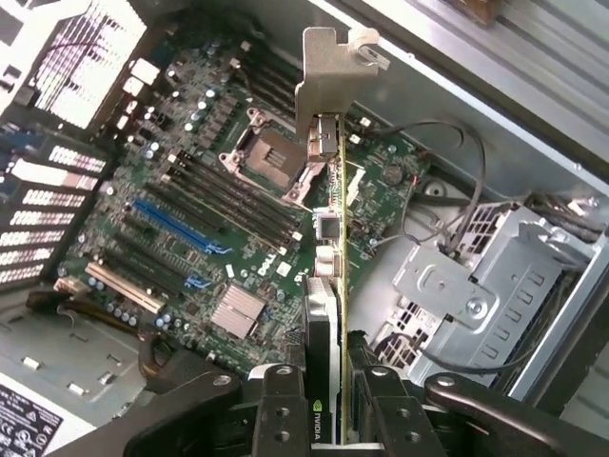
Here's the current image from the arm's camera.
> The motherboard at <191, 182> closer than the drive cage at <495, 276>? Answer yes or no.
No
